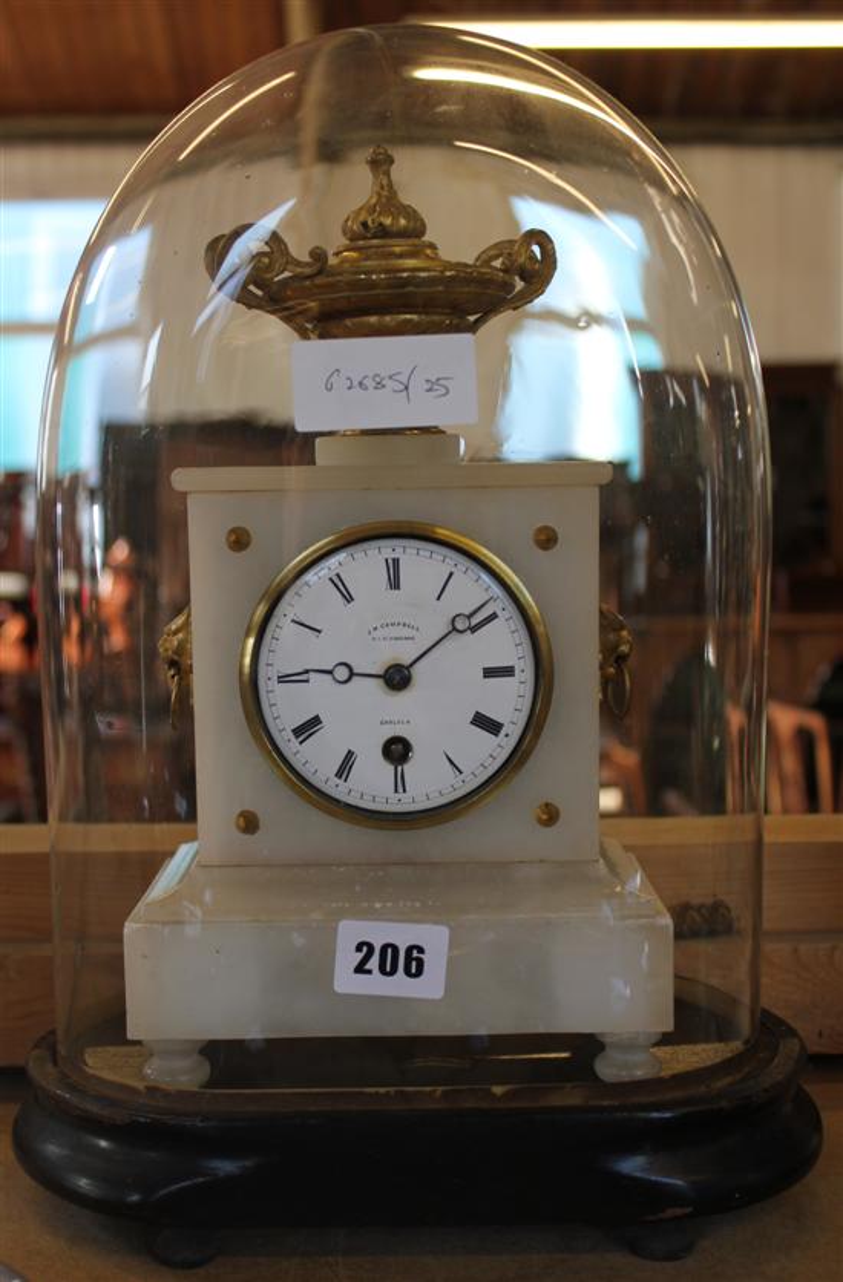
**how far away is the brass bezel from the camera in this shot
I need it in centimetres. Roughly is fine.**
78 cm

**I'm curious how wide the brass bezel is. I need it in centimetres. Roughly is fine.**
10 cm

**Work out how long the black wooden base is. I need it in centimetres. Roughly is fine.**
24 cm

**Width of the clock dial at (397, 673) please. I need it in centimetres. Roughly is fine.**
10 cm

